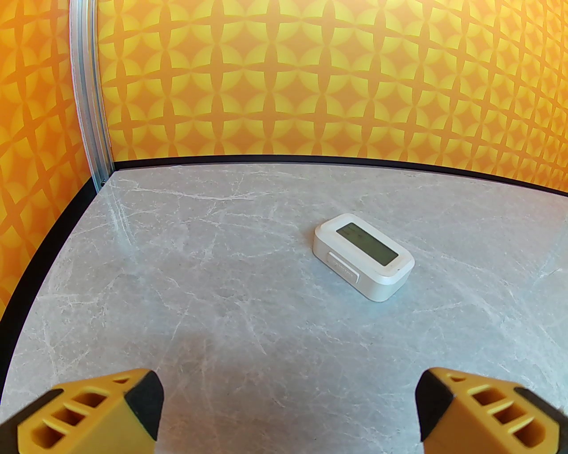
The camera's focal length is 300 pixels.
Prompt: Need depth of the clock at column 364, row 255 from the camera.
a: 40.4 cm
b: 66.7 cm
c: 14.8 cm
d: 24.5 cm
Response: d: 24.5 cm

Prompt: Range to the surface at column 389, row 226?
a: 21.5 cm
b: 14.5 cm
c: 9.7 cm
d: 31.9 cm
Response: d: 31.9 cm

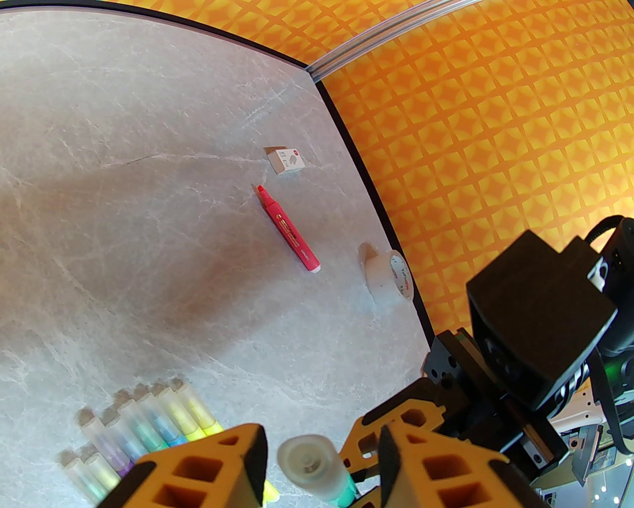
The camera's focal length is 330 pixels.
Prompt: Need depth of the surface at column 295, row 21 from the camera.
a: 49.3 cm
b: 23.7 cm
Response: a: 49.3 cm

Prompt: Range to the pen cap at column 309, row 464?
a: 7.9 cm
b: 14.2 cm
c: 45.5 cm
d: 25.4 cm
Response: a: 7.9 cm

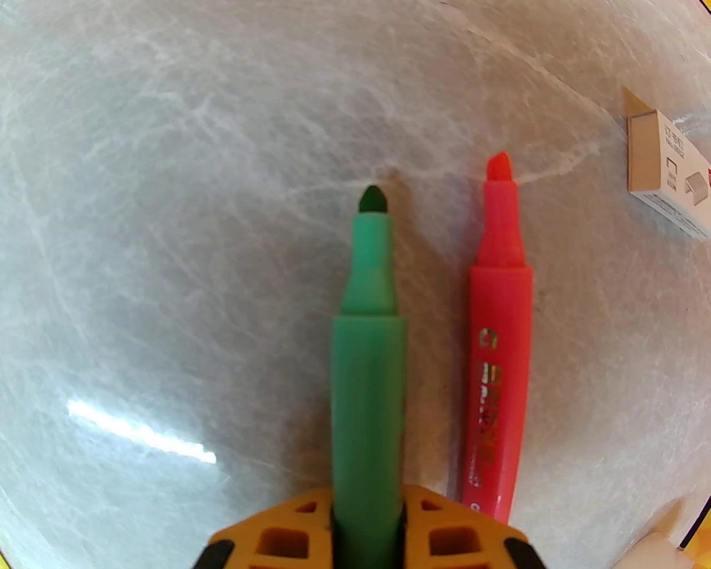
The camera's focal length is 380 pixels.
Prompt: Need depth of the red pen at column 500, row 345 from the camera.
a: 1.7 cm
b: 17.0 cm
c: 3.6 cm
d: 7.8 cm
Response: d: 7.8 cm

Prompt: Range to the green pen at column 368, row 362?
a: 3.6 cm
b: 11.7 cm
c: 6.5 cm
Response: c: 6.5 cm

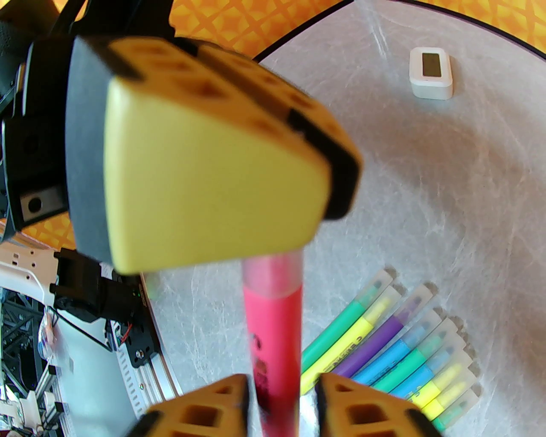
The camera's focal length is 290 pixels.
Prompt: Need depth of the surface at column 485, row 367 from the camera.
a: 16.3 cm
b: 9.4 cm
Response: a: 16.3 cm

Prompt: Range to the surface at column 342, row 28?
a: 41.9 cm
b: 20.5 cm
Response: a: 41.9 cm

